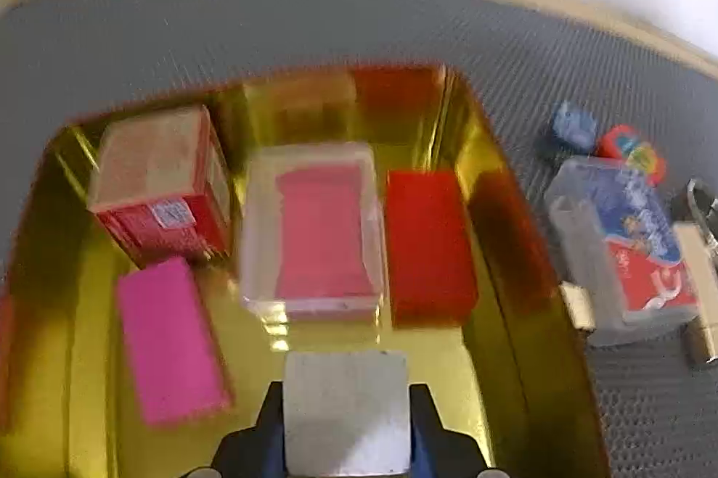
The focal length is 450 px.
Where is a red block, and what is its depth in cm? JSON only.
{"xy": [428, 247], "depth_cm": 17.4}
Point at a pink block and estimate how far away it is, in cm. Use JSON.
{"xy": [170, 341], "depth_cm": 15.0}
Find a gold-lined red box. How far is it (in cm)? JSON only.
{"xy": [530, 356], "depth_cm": 14.9}
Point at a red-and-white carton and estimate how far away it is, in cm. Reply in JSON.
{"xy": [163, 186], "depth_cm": 15.2}
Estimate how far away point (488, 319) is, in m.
0.172
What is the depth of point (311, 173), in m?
0.186
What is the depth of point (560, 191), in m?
0.215
